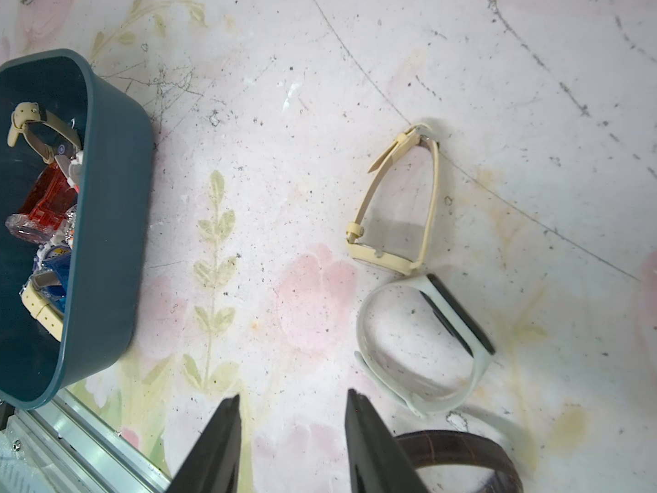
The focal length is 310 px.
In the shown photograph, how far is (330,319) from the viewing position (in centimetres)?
20.1

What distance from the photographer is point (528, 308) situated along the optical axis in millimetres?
172

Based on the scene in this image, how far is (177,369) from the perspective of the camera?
0.773 ft

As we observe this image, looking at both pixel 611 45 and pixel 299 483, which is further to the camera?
pixel 299 483

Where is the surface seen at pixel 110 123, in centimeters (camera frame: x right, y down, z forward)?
(-15.4, -8.0, 19.6)

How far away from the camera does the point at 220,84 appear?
232 mm

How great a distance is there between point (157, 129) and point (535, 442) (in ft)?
1.057

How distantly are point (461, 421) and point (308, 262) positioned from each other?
119 mm

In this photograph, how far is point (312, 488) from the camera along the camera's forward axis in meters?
0.201

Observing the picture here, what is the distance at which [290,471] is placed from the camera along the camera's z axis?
206mm

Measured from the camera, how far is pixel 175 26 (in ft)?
0.812

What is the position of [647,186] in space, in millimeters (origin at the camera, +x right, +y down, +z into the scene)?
(144, -26, 160)

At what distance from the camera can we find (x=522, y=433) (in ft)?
0.561

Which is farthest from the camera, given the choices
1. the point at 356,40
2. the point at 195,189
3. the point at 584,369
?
the point at 195,189

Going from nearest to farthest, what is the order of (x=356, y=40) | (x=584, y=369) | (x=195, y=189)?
1. (x=584, y=369)
2. (x=356, y=40)
3. (x=195, y=189)

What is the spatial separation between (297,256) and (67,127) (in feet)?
0.796

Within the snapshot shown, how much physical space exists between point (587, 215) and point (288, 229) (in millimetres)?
159

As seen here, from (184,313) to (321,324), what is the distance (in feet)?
0.380

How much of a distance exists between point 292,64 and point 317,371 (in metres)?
0.197

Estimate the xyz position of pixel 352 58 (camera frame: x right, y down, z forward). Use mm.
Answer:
(14, -115, 202)

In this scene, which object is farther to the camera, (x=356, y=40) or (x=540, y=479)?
(x=356, y=40)

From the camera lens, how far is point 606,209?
0.539 ft

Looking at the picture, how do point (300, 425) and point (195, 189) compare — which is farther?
point (195, 189)
